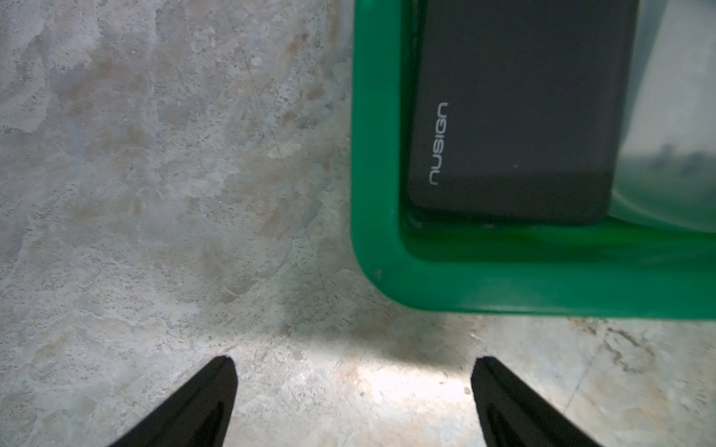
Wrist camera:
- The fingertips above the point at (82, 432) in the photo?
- yes
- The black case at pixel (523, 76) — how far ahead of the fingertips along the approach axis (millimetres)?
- 45 mm
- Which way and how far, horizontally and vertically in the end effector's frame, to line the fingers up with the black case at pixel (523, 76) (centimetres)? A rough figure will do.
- right 6 cm, up 9 cm
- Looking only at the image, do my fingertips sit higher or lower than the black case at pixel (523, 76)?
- lower
